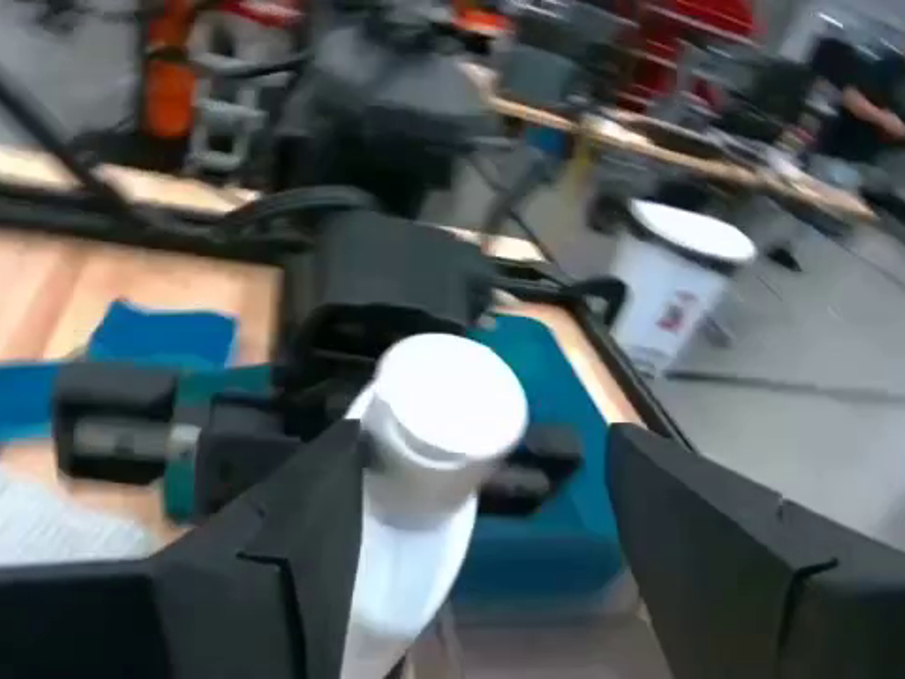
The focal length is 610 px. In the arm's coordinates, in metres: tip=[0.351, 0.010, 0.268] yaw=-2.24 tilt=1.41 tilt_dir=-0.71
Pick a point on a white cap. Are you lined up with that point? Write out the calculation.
White cap: at (440, 400)
Spot straight below the gripper: (497, 446)
Gap right in the image: about -0.013 m
Gap up in the image: about 0.001 m
Image right, in the arm's axes = (cos(yaw), sin(yaw)) = (cos(-2.24), sin(-2.24)) = (-0.620, -0.784)
Image up, in the arm's axes = (-sin(yaw), cos(yaw)) = (0.784, -0.620)
Move = gap right * image right + gap up * image up = -0.013 * (-0.620, -0.784) + 0.001 * (0.784, -0.620) = (0.009, 0.010) m
New position = tip + move = (0.351, 0.010) + (0.009, 0.010) = (0.360, 0.020) m
Length of the move = sqrt(0.009^2 + 0.010^2) = 0.013 m
Lined up (within 0.02 m)? 0.013 < 0.02, so yes
